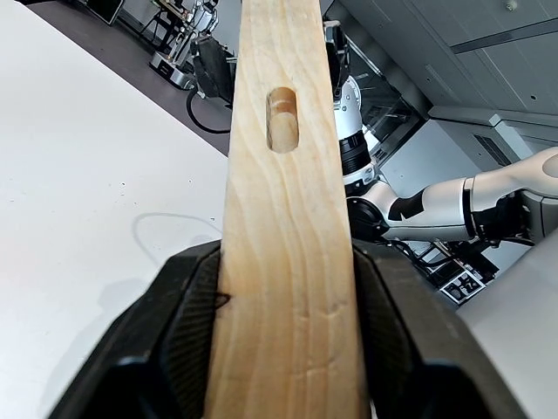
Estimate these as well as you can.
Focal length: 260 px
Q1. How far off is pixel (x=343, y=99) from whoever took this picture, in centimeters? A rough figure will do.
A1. 30 cm

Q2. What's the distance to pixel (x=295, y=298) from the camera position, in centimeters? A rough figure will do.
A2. 7 cm

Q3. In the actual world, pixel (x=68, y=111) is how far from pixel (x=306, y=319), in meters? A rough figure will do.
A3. 0.44 m

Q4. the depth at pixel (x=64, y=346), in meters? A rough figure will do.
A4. 0.17 m

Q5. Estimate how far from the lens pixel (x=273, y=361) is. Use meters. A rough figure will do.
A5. 0.07 m

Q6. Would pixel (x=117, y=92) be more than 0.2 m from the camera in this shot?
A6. yes

